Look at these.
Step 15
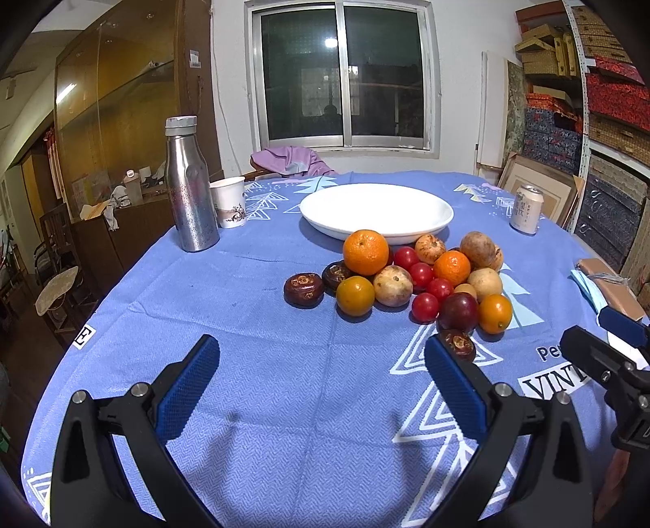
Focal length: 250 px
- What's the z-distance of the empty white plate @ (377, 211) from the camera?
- approximately 17.3 inches
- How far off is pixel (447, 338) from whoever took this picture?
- approximately 7.0 inches
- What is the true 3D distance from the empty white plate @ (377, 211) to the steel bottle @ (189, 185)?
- approximately 12.7 inches
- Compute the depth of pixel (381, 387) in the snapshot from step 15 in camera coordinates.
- approximately 6.6 inches
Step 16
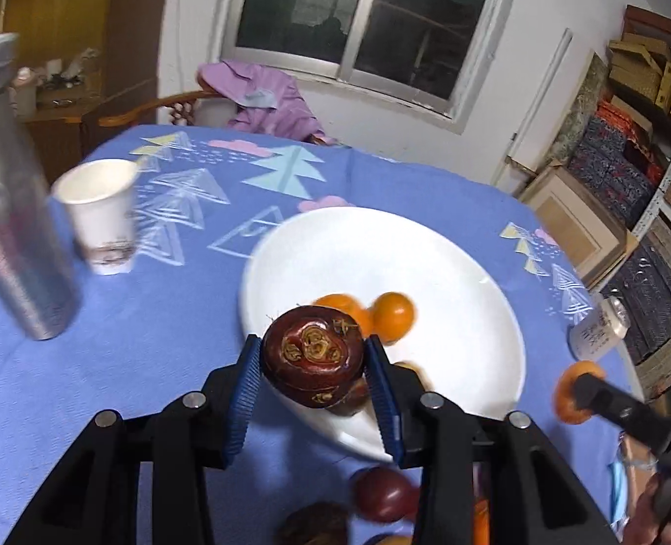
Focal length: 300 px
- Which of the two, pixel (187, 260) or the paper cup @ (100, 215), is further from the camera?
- pixel (187, 260)
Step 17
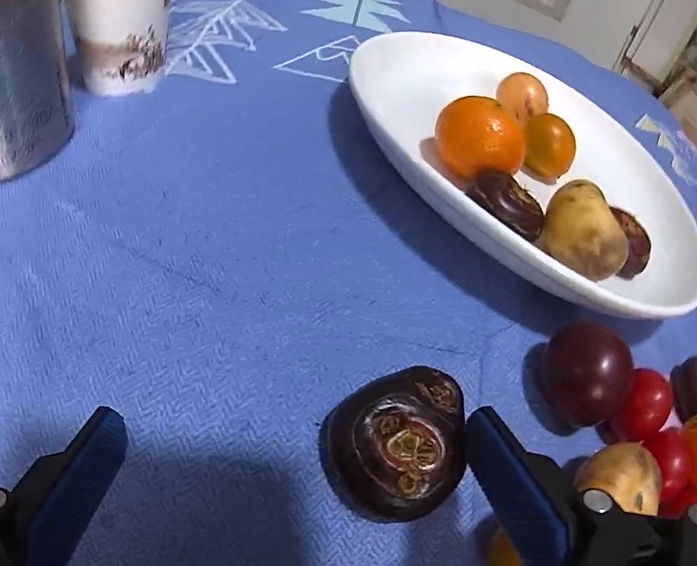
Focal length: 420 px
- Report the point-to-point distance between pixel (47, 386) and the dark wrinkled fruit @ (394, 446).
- approximately 4.3 inches
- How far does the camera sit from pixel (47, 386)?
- approximately 4.2 inches
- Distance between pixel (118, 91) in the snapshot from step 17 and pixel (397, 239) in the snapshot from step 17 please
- approximately 7.1 inches
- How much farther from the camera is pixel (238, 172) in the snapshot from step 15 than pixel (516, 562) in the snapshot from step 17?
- 53.9 inches
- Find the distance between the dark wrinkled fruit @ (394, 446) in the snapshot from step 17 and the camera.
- approximately 4.2 inches
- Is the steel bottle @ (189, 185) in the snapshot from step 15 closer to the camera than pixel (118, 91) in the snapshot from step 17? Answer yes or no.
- no
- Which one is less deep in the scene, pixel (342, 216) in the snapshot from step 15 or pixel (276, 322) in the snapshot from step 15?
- pixel (276, 322) in the snapshot from step 15
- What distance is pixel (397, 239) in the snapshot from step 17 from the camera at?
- approximately 7.2 inches
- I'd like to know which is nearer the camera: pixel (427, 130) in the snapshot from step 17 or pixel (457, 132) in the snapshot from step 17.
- pixel (457, 132) in the snapshot from step 17
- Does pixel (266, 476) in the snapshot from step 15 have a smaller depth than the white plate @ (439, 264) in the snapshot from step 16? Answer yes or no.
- yes
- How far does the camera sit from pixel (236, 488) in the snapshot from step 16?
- approximately 5.6 inches
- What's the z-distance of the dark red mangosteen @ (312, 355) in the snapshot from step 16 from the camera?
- approximately 4.1 inches
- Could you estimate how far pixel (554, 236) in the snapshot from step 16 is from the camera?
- approximately 43.6 inches
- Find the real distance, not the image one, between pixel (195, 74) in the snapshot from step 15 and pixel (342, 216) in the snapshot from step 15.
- approximately 49.2 inches
